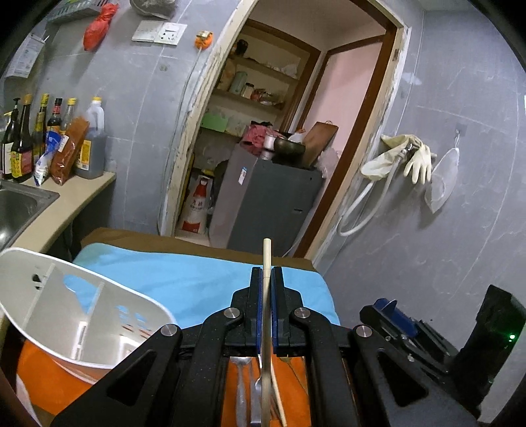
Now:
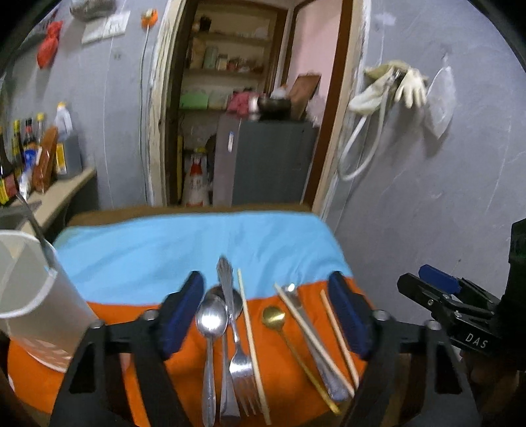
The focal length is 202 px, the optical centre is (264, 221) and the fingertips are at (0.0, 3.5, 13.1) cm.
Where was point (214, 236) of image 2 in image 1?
[240, 283]
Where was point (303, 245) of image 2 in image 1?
[307, 298]
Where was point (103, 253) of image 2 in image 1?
[141, 281]
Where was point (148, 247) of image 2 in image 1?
[182, 284]
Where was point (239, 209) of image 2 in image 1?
[260, 259]
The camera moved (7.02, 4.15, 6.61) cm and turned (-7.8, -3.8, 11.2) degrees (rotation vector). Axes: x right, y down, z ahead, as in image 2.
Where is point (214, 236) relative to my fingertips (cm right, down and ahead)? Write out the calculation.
Match in image 1: (240, 283)
Lens distortion: small
With the camera's turn undone = (240, 283) rotated by (7.8, 3.8, -11.2) degrees = (263, 256)
Parallax in x = 263 − 214 = 49 px
Pixels from centre = 263 − 264 = -1 px
Depth = (focal length × move right − pixels from centre × move ahead) ÷ parallax = (202 × 7.02 − (-1) × 6.61) ÷ 49 = (1418.04 − (-6.61)) ÷ 49 = 1424.65 ÷ 49 = 29.1 cm
Right of the camera = (x − centre x) × depth ÷ focal length = (214 − 264) × 29.1 ÷ 202 = -7.2 cm
Down from the camera = (y − centre y) × depth ÷ focal length = (236 − 221) × 29.1 ÷ 202 = 2.2 cm
Offset = (right, down, depth) − fingertips = (-7.2, 2.2, 29.1) − (0.0, 3.5, 13.1) = (-7.2, -1.3, 16.0) cm
Between the fingers? no
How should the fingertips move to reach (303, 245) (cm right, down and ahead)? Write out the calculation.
Match in image 1: (307, 298)
Lens distortion: too large to triangulate
Estimated depth ≈ 31.1 cm
Right of the camera = (x − centre x) × depth ÷ focal length = (303 − 264) × 31.1 ÷ 202 = 6.0 cm
Down from the camera = (y − centre y) × depth ÷ focal length = (245 − 221) × 31.1 ÷ 202 = 3.7 cm
Offset = (right, down, depth) − fingertips = (6.0, 3.7, 31.1) − (0.0, 3.5, 13.1) = (6.0, 0.2, 18.0) cm
Between the fingers? no
